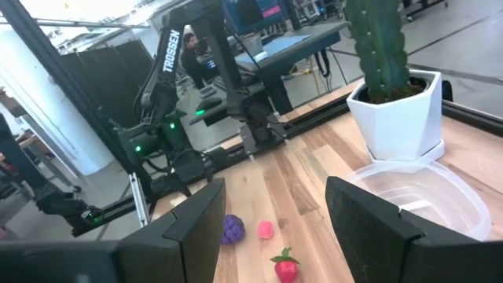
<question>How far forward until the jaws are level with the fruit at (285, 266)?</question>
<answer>The approach depth from the fingertips to the fruit at (285, 266) is about 17.9 centimeters.</answer>
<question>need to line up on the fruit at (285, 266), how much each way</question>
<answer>In the plane at right angles to the fingers, the tool must move to align with the fruit at (285, 266) by 3.6 centimeters to the right and 23.3 centimeters down.</answer>
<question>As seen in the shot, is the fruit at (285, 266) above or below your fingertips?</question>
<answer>The fruit at (285, 266) appears below the fingertips in the shot.</answer>
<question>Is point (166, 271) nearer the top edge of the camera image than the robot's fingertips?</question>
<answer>No.</answer>
